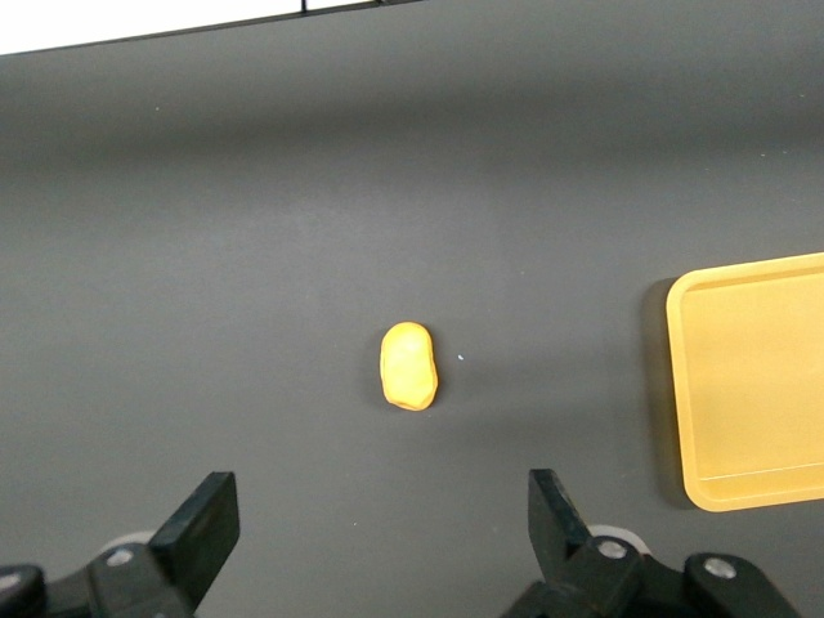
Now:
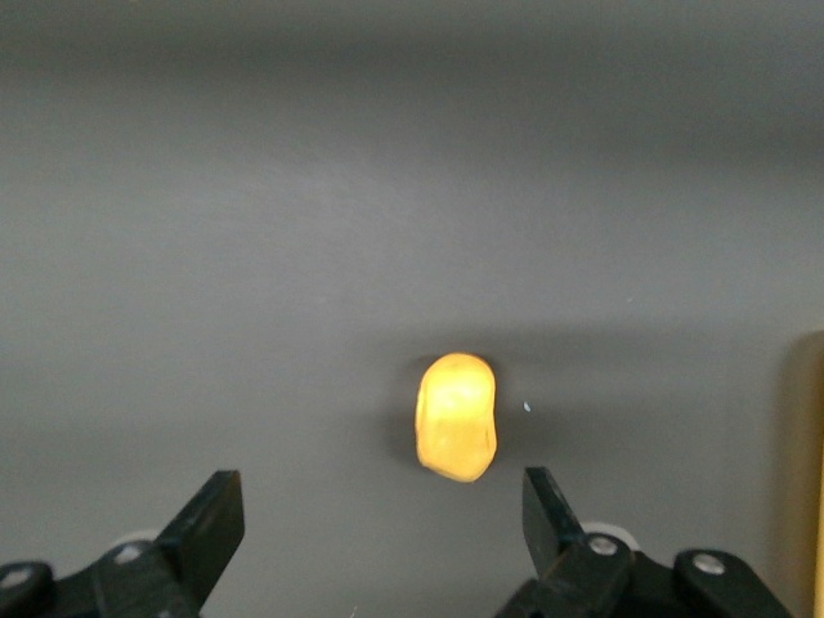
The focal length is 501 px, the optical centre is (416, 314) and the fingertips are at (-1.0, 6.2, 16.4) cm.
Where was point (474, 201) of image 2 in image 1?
[405, 217]
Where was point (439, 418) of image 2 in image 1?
[394, 366]
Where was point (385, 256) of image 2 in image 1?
[348, 262]
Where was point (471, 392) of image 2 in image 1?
[414, 345]
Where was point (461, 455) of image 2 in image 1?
[413, 389]
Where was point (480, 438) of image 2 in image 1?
[424, 376]
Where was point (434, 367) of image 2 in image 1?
[389, 333]
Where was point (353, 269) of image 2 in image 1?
[326, 273]
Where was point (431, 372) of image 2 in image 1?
[387, 337]
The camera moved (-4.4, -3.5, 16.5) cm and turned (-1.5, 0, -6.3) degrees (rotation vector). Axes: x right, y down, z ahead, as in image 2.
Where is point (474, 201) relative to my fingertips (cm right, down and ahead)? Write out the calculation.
Same point in image 1: (405, 217)
Lens distortion: small
With the camera's turn undone = (405, 217) rotated by (1.5, 0, 6.3) degrees = (416, 203)
Shift in x = 416 - 474 = -58 px
Pixels from centre = 416 - 416 = 0 px
Depth = (focal length × move right - pixels from centre × move ahead) / shift = (501 × (-4.4) - 0 × 16.5) / (-58) = (-2204.4 - 0) / (-58) = -2204.4 / (-58) = 38.0 cm
Right of the camera = (x - centre x) × depth / focal length = (474 - 416) × 38.0 / 501 = 4.4 cm
Down from the camera = (y - centre y) × depth / focal length = (201 - 314) × 38.0 / 501 = -8.6 cm
From the fingertips = (right, down, depth) - fingertips = (4.4, -8.6, 38.0) - (-1.0, 6.2, 16.4) = (5.4, -14.8, 21.6) cm
Would the fingertips close on that exact spot? no
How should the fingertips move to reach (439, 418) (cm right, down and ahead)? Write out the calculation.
Same point in image 1: (394, 366)
Lens distortion: small
With the camera's turn undone = (394, 366) rotated by (1.5, 0, 6.3) degrees = (389, 350)
Shift in y = 350 - 418 = -68 px
Pixels from centre = 350 - 314 = 36 px
Depth = (focal length × move down - pixels from centre × move ahead) / shift = (501 × (-3.5) - 36 × 16.5) / (-68) = (-1753.5 - 594) / (-68) = -2347.5 / (-68) = 34.5 cm
Right of the camera = (x - centre x) × depth / focal length = (439 - 416) × 34.5 / 501 = 1.6 cm
Down from the camera = (y - centre y) × depth / focal length = (418 - 314) × 34.5 / 501 = 7.2 cm
From the fingertips = (right, down, depth) - fingertips = (1.6, 7.2, 34.5) - (-1.0, 6.2, 16.4) = (2.6, 1.0, 18.1) cm
Would the fingertips close on that exact spot? no
